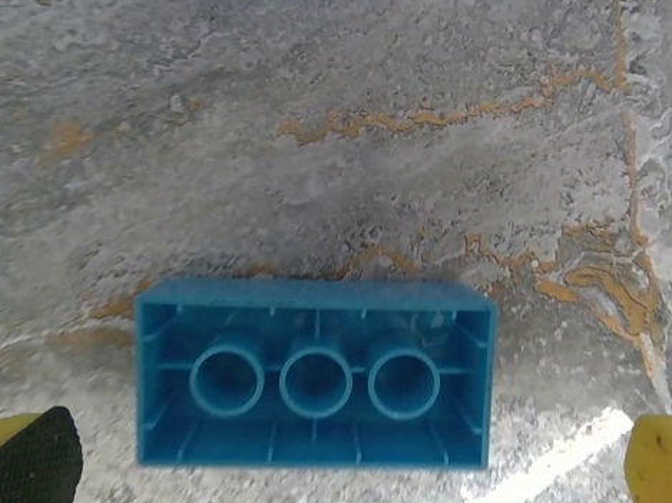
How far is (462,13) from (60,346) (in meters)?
0.111

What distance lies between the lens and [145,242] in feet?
0.393

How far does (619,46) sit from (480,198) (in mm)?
44

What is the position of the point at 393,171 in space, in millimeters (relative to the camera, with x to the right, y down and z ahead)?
(12, -17, 120)

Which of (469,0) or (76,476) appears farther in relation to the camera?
(469,0)

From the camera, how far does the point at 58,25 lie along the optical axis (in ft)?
0.372

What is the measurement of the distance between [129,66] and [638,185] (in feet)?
0.367

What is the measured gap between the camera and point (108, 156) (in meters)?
0.117

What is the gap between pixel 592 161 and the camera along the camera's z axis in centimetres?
12.1

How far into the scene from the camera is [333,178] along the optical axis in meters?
0.119

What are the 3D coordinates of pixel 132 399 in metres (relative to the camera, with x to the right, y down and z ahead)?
(-0.045, 0.032, 0.124)

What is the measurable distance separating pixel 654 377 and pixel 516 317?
0.036 meters

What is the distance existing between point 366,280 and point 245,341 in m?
0.031

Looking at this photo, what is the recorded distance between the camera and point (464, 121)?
0.390 feet

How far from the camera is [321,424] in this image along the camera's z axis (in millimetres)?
114

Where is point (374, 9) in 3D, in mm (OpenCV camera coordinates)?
(8, -50, 115)

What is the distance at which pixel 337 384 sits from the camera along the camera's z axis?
0.106 meters

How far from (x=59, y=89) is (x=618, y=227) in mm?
123

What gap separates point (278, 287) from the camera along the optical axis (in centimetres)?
11.1

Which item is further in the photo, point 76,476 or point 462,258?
point 462,258
